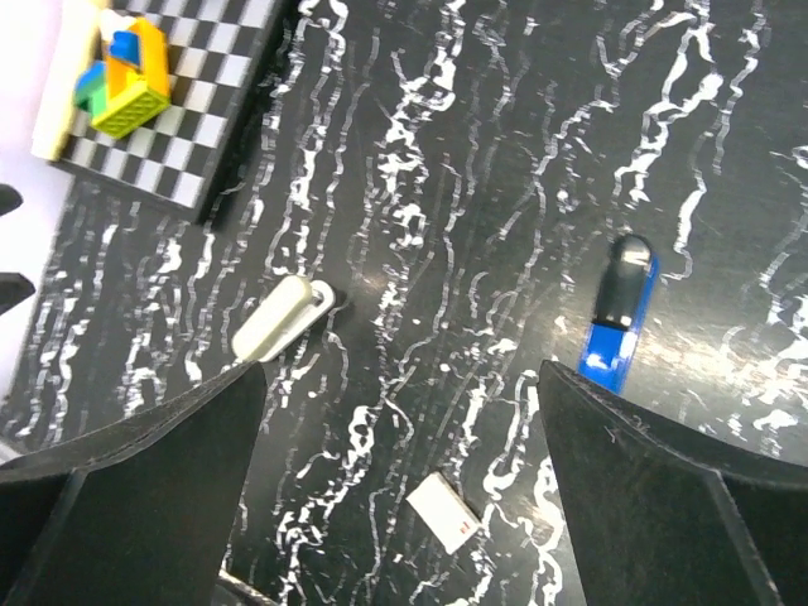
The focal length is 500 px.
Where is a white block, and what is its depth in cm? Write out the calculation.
Location: (438, 505)
Opposite edges: (420, 484), (466, 540)
Size in pixels = sqrt((466 - 420)^2 + (540 - 484)^2) = 72 px
Physical size ≈ 5.4 cm
Depth = focal length * physical size / size in pixels = 500 * 5.4 / 72 = 37.5 cm
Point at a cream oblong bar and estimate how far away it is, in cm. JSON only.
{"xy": [77, 38], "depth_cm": 63.8}
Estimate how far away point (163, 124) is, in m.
0.589
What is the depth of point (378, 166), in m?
0.483
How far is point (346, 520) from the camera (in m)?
0.442
